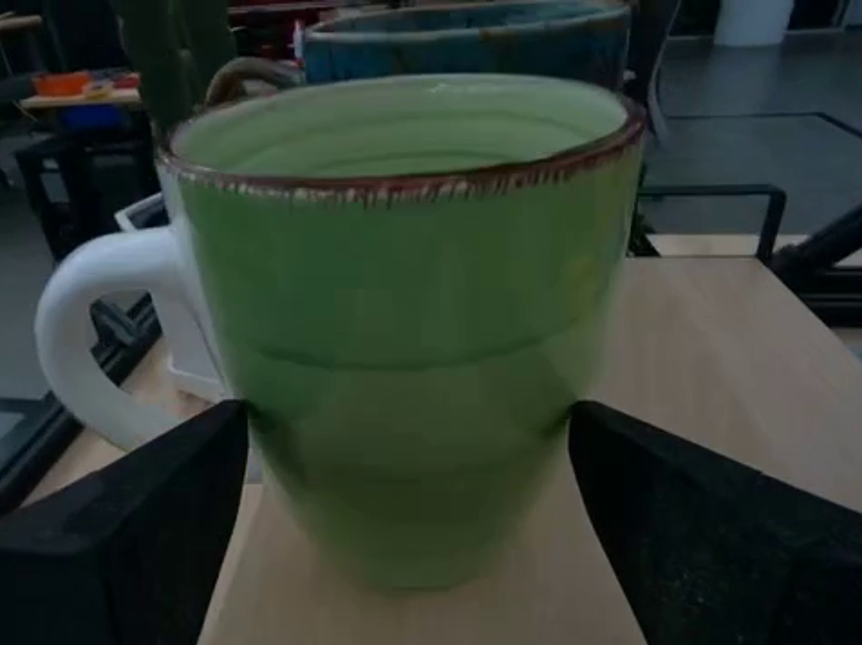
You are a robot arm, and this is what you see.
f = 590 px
Q: Is the separation between the white handle at (123, 262) and the tool tip below 9 cm? Yes or no?
A: Yes
Q: The gripper needs to line up with the green mug at (402, 237); what side-to-side move does that take in centimetres?
A: 0.5 cm left
Q: Say the depth of the green mug at (402, 237). (in centimetres)
A: 7.9 cm
